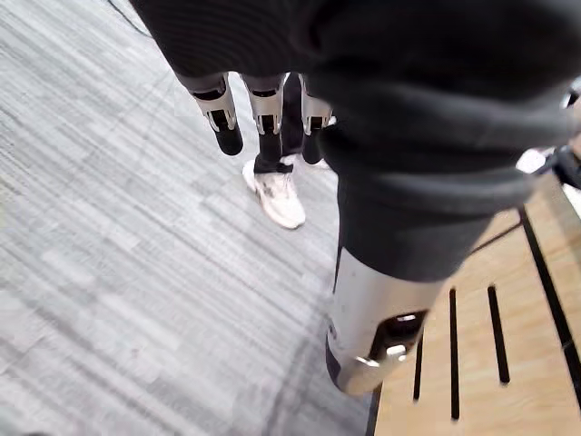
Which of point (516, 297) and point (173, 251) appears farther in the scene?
point (173, 251)

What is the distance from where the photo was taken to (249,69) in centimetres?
8.0

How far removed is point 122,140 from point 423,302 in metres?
1.12

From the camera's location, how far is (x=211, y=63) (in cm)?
8.1

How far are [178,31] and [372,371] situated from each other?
0.444 ft

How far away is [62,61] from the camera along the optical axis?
0.96m

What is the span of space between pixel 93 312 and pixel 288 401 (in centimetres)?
60.6

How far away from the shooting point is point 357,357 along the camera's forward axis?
11.1 cm

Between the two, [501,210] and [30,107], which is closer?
[501,210]

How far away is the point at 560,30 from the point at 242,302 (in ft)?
3.14

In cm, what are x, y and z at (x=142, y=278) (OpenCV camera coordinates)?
(-43.7, 14.6, 77.6)

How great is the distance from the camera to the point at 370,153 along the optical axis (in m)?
0.06

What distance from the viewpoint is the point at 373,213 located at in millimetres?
71

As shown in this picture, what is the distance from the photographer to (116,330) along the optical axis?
0.68 metres

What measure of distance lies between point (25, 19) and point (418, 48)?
1517 millimetres

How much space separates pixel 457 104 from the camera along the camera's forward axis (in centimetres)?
4.9

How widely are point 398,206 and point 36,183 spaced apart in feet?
3.28

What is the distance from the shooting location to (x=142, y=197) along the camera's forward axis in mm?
894

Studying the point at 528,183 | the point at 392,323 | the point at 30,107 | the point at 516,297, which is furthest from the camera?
the point at 30,107

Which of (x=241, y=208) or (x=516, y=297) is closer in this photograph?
(x=516, y=297)

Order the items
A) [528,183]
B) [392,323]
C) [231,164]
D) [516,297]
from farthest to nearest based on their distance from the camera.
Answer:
1. [231,164]
2. [516,297]
3. [392,323]
4. [528,183]

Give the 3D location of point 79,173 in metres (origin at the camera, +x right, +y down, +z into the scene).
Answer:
(-0.649, -0.159, 0.816)

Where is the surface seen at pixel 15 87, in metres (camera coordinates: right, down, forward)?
(-0.867, -0.426, 0.829)
